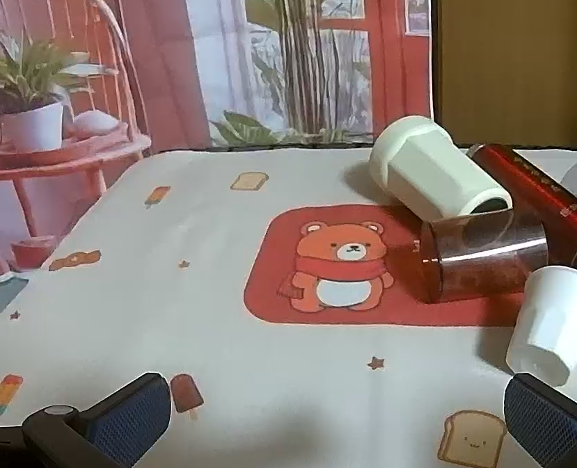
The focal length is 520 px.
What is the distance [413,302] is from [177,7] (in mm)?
610

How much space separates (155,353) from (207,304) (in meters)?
0.066

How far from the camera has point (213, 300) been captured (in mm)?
446

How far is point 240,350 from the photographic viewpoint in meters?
0.392

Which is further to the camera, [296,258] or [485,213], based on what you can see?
[296,258]

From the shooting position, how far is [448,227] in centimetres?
38.8

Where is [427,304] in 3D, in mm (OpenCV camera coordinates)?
(111, 57, 407)

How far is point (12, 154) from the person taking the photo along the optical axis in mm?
891

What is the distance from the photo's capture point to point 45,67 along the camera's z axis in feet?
2.641

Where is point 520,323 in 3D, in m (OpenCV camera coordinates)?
(0.156, 0.060, 0.324)

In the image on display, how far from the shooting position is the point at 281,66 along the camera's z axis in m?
0.816

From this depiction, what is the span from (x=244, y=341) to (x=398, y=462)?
0.520 ft

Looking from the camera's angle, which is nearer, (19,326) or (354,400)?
(354,400)

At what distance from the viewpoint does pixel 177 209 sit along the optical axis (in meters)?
0.589

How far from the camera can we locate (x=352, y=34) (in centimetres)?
78.1

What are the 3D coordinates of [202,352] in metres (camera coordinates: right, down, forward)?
(-0.068, 0.091, 0.394)

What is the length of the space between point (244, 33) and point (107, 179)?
1.181 feet

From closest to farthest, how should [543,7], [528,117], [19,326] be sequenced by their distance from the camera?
[19,326], [543,7], [528,117]

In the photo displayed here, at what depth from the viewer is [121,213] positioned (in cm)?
60.3

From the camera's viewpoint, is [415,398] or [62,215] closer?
[415,398]

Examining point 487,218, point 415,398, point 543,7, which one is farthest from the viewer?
point 543,7

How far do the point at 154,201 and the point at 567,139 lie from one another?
575 millimetres

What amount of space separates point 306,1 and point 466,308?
56.6cm
